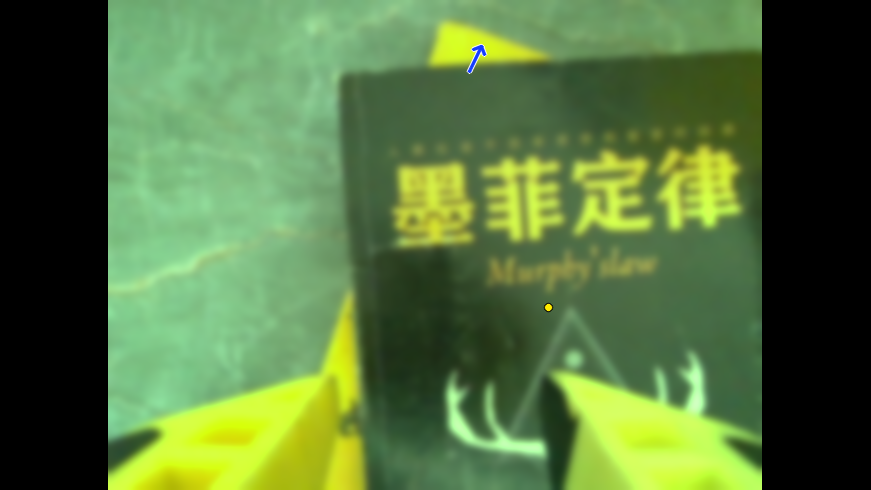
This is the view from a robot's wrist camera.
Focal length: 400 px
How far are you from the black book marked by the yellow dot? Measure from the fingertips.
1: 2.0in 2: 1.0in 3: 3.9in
1
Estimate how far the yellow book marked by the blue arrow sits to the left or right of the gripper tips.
0.7in right.
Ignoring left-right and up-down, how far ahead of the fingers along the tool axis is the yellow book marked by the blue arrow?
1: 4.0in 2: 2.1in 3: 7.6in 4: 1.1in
1
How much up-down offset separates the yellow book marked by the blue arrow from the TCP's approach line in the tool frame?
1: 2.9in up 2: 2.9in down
1
